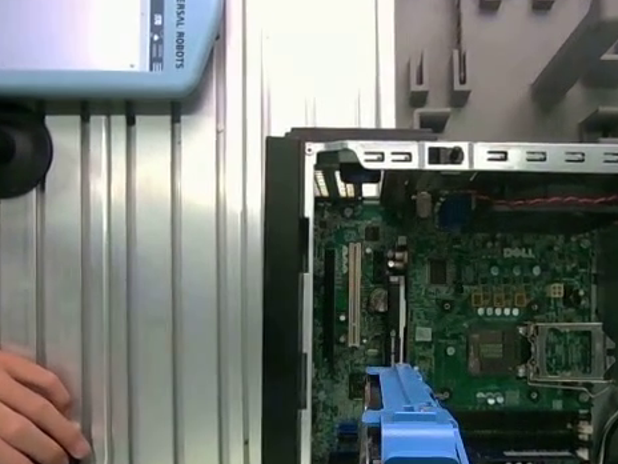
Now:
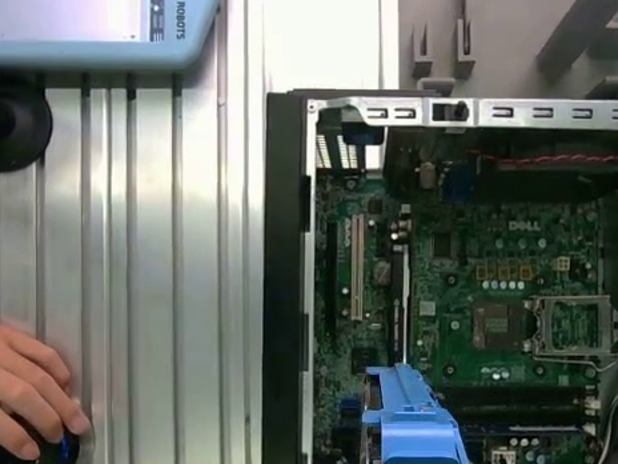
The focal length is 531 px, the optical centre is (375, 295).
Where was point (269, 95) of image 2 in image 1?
[269, 136]
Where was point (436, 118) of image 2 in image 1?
[431, 161]
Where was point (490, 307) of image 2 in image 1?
[485, 333]
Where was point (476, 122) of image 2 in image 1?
[470, 165]
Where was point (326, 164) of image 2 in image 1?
[324, 193]
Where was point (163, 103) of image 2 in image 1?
[162, 129]
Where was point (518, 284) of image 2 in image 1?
[513, 311]
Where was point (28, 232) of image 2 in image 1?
[28, 258]
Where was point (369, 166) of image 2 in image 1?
[366, 194]
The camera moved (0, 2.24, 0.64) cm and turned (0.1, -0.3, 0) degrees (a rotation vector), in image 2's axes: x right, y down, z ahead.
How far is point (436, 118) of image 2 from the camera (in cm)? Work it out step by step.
Same point in image 1: (431, 161)
Lens distortion: small
With the camera's turn undone = (431, 161) rotated by (-0.1, 0.3, 0) degrees = (434, 162)
Shift in y = 162 − 118 = 44 px
Pixels from centre = 162 − 295 = -133 px
Depth = (focal length × move down − pixels from centre × move ahead) ÷ shift = (531 × 2.24 − (-133) × 0.64) ÷ 44 = (1189.44 − (-85.12)) ÷ 44 = 1274.56 ÷ 44 = 29.0 cm
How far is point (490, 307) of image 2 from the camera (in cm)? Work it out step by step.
Same point in image 1: (485, 333)
Lens distortion: small
With the camera's turn undone = (485, 333) rotated by (-0.1, 0.3, 0) degrees = (488, 334)
Shift in y = 334 − 307 = 27 px
Pixels from centre = 334 − 295 = 39 px
Depth = (focal length × move down − pixels from centre × move ahead) ÷ shift = (531 × 2.24 − 39 × 0.64) ÷ 27 = (1189.44 − 24.96) ÷ 27 = 1164.48 ÷ 27 = 43.1 cm
